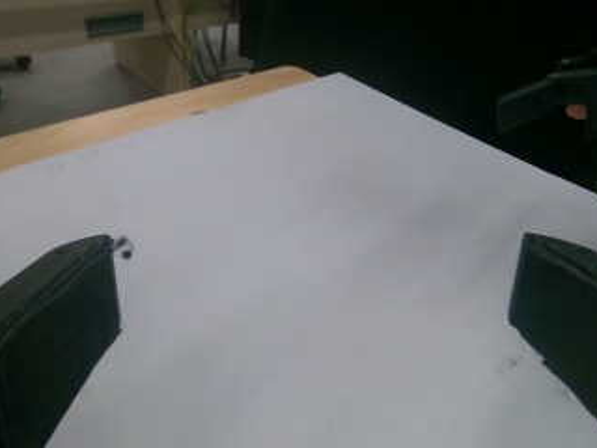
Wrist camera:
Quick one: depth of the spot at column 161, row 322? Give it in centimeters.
26.7 cm.
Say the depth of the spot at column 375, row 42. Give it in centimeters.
130.9 cm.
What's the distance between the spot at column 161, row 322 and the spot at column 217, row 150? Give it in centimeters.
22.2 cm.
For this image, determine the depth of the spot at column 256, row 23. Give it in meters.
1.626 m.
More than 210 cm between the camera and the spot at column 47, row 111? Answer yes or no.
No.
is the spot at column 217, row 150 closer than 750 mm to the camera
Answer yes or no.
Yes.
